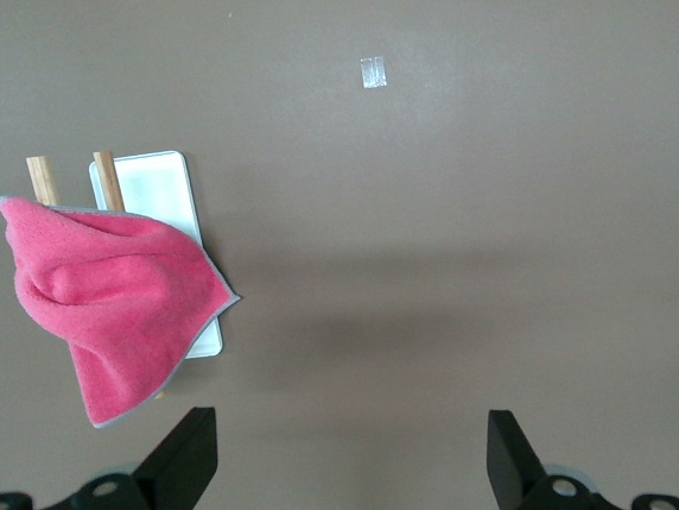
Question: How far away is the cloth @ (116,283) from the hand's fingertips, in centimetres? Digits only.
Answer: 34.9

